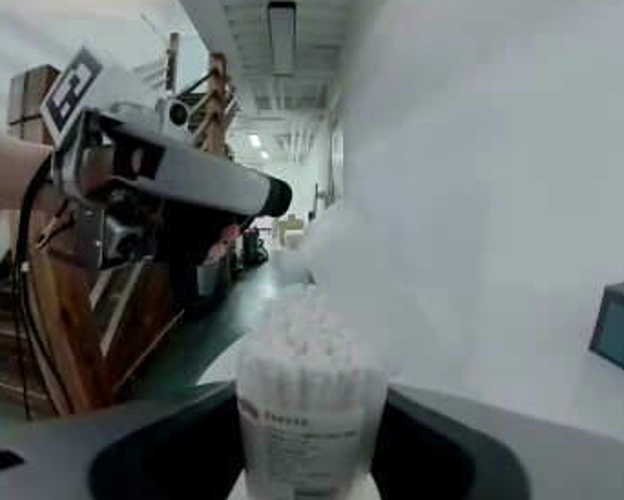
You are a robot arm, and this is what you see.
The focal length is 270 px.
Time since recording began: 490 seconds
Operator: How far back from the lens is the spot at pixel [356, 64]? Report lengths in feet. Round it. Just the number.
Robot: 7
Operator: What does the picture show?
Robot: A gripper's wide-angle view of a clear container of cotton swabs held between black fingers, with another hand-held device at left and a long hallway behind.
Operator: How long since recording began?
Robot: 490 seconds
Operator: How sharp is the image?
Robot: Somewhat soft and blurry
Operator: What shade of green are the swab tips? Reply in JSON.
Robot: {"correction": "The swab tips are not green", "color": "white"}
